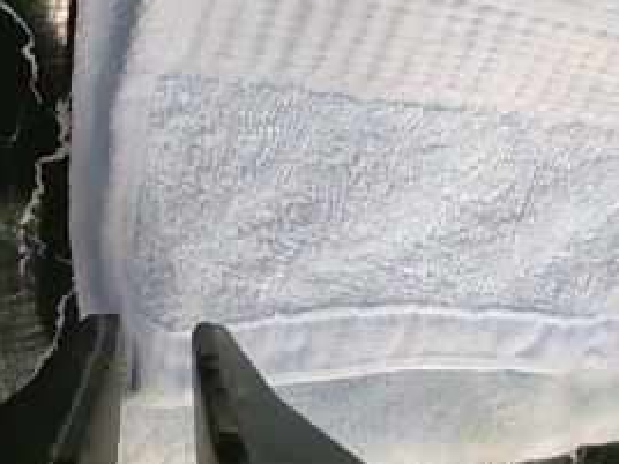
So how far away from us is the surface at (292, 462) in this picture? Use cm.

about 8.9 cm

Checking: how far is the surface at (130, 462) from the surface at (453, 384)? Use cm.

about 8.2 cm

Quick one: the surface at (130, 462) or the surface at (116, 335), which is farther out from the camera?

the surface at (130, 462)

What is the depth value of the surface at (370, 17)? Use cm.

about 16.4 cm

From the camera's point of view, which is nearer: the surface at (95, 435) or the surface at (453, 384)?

the surface at (95, 435)

